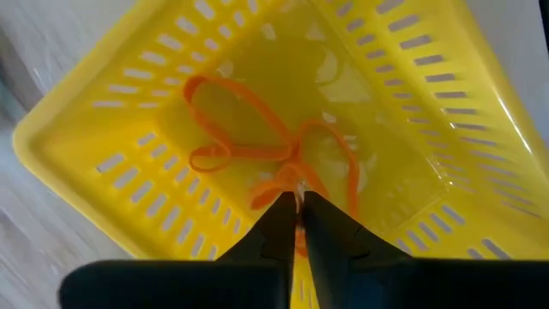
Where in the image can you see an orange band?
(257,142)

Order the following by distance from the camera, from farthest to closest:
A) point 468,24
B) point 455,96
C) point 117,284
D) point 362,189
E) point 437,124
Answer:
1. point 362,189
2. point 437,124
3. point 455,96
4. point 468,24
5. point 117,284

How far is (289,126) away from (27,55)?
0.117 meters

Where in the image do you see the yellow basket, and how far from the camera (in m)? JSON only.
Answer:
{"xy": [446, 112], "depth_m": 0.099}

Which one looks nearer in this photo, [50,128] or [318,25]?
[50,128]

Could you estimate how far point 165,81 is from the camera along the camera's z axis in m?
0.102

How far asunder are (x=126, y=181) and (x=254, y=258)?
6.0 cm

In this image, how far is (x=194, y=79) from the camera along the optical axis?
4.57 inches

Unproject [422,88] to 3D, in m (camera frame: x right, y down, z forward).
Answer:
(0.054, -0.025, 0.101)

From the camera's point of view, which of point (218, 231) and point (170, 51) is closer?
point (170, 51)

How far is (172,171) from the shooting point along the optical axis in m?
0.117

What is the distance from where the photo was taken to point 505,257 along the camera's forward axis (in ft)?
0.354

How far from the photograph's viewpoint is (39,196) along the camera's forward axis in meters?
0.137

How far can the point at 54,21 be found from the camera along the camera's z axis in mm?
115

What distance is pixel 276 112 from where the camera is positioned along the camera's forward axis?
127 mm

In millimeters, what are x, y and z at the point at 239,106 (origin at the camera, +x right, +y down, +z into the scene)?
(-16, -23, 125)

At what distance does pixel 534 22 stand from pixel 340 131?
9.8 cm

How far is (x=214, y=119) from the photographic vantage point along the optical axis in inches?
4.97

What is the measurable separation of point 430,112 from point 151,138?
0.114m
